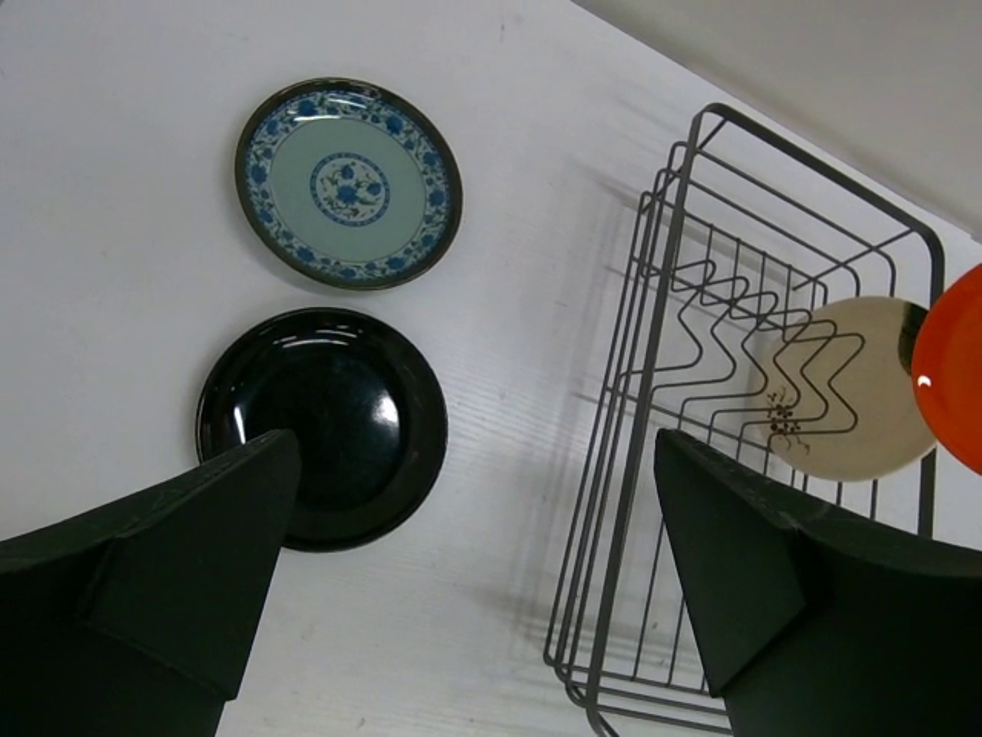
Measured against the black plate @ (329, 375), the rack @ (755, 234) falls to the right in the image.
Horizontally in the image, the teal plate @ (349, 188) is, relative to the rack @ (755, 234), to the left.
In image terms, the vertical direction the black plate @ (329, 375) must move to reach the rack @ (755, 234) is up.
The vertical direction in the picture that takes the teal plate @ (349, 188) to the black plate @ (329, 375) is down.
